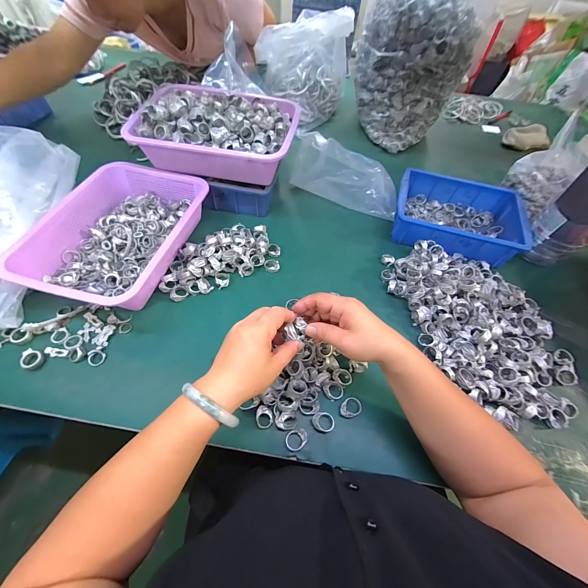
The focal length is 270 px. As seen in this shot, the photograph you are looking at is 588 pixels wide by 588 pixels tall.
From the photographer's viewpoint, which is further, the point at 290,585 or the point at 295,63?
the point at 295,63

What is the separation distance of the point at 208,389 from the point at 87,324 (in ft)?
0.987

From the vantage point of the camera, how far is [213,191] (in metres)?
0.553

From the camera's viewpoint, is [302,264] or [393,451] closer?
[393,451]

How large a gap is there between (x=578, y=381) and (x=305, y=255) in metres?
0.487

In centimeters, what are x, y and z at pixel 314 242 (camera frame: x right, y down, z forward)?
(4.3, -10.8, 55.3)

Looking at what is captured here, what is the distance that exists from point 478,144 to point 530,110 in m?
0.248

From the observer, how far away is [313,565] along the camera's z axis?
0.177m

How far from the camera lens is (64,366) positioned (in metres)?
0.386

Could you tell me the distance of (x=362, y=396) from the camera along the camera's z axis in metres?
0.397

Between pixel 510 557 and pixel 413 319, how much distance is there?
12.13 inches

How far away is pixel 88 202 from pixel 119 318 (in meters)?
0.240

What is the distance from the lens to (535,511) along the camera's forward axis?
0.243 m

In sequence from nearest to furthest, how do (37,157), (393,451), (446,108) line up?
(393,451), (37,157), (446,108)

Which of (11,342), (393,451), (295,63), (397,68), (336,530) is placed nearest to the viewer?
(336,530)

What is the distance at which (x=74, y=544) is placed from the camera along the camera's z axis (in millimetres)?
209

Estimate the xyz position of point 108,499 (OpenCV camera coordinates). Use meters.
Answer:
(-0.157, 0.173, 0.224)

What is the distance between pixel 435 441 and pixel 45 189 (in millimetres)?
712

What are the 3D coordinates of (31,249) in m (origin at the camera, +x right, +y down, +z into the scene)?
(-0.419, -0.070, 0.423)

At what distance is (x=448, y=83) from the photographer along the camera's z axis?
0.649 metres

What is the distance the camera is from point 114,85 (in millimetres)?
712

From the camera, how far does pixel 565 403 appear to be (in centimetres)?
39.3

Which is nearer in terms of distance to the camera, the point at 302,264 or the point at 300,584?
the point at 300,584
